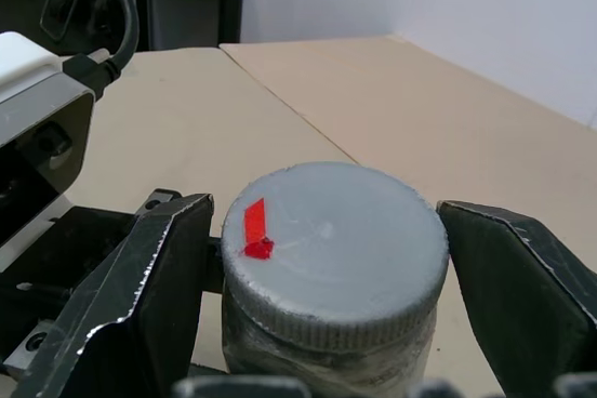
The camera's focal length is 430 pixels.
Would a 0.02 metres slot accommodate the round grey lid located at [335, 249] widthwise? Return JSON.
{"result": false}

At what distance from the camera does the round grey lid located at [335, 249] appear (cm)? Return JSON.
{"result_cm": 8.2}

